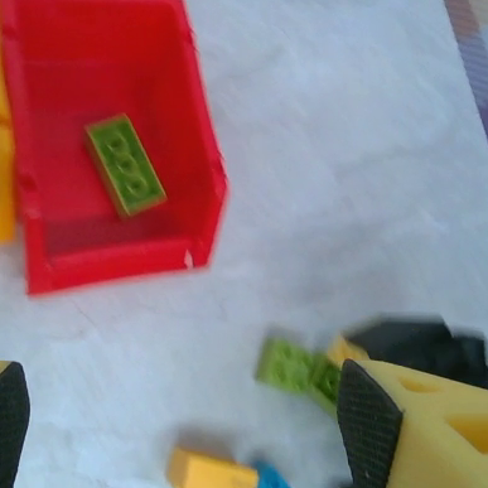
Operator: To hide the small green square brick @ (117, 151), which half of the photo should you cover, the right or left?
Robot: left
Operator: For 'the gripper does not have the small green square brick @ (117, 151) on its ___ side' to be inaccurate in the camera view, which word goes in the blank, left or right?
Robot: left
